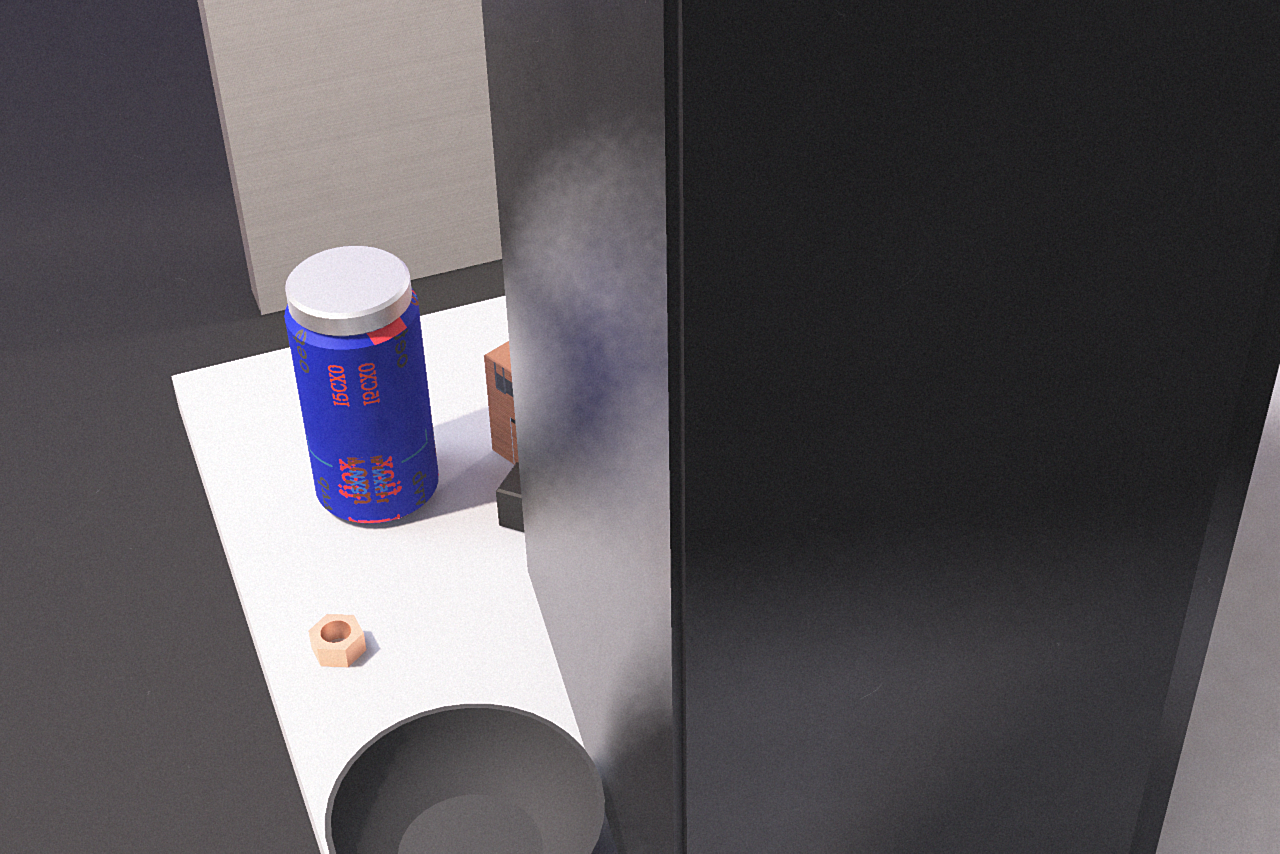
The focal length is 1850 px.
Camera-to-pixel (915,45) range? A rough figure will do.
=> Around 20 in
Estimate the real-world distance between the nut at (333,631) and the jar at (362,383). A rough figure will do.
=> Around 5 in
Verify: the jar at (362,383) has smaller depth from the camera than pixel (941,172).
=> Nope
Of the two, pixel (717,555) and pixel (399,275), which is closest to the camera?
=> Pixel (717,555)
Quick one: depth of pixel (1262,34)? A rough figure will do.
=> Around 21 in
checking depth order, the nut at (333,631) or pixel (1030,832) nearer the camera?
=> Pixel (1030,832)
